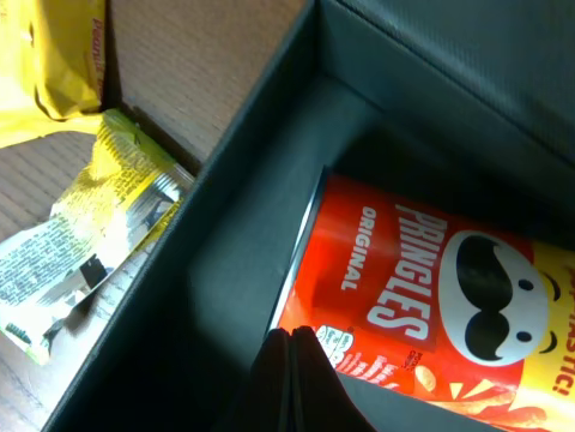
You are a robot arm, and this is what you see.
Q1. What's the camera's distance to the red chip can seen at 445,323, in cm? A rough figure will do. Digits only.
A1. 11

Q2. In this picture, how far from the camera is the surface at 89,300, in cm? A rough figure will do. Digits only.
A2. 20

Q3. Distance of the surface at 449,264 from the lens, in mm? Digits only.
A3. 113

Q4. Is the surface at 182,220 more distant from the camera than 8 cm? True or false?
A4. True.

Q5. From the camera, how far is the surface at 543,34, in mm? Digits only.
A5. 90

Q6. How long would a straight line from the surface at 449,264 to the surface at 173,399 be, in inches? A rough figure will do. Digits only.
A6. 6

